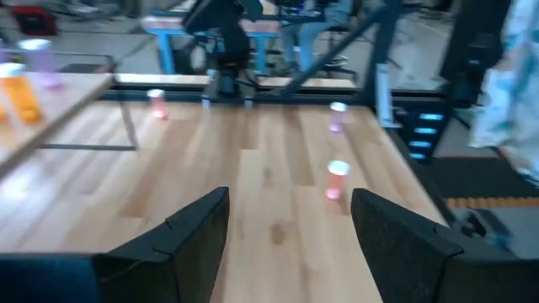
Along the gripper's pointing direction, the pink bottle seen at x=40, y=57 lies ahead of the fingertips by 11.6 in.
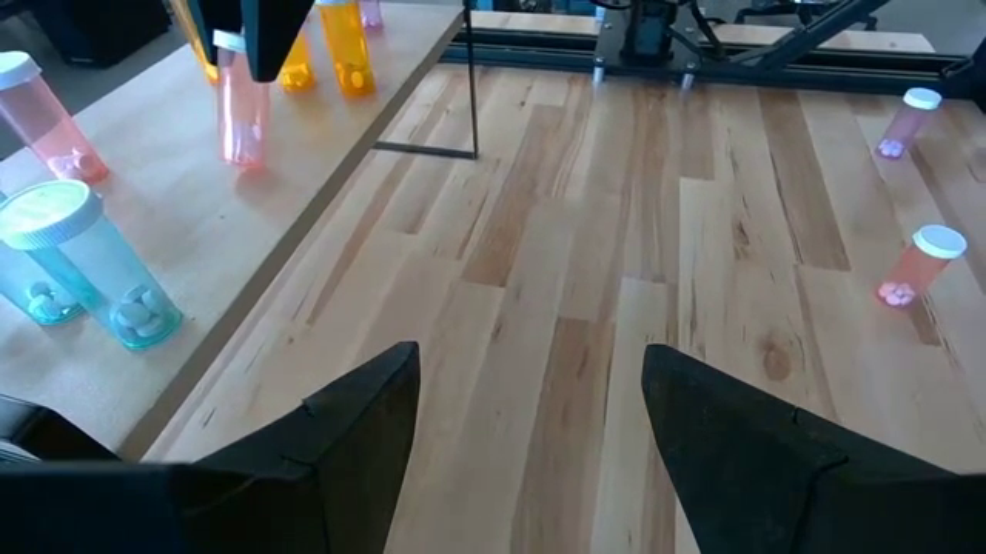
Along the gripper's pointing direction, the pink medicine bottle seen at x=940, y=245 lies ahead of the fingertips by 8.6 in.
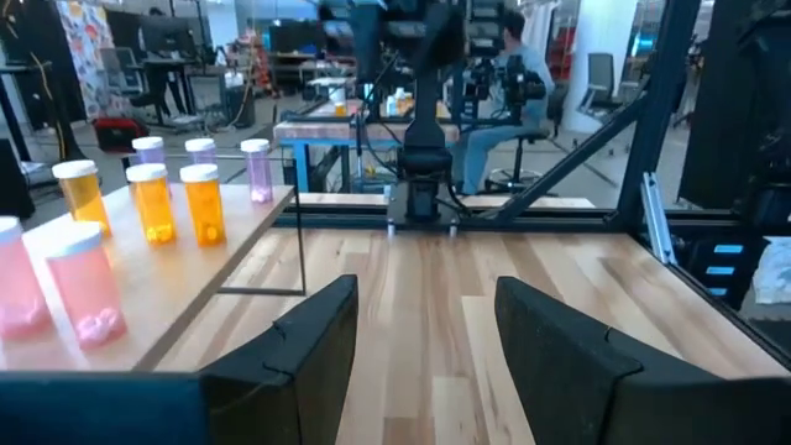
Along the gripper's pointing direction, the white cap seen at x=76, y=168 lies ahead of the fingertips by 8.4 in.
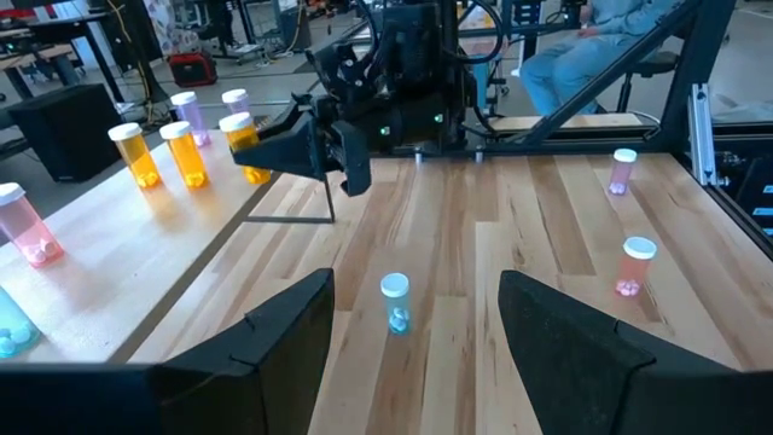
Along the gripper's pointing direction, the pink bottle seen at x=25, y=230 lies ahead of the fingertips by 6.9 in.
